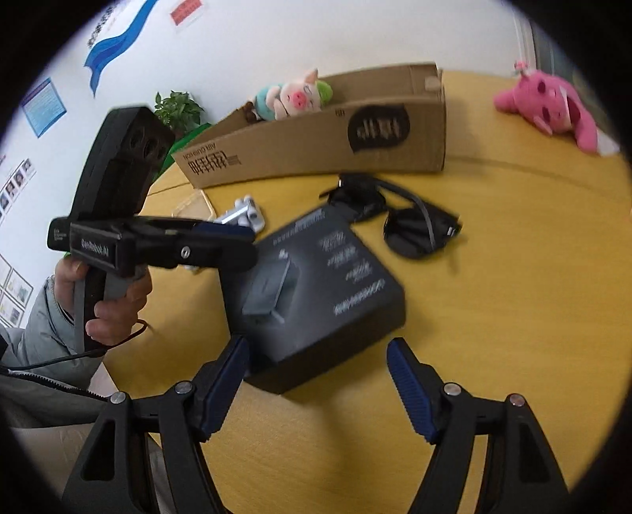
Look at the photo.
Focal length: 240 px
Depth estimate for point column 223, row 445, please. 140 millimetres.
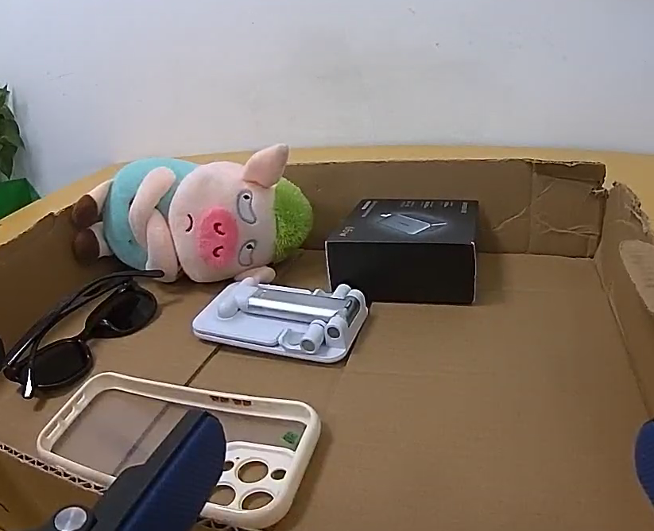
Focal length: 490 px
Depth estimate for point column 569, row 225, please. 372 millimetres.
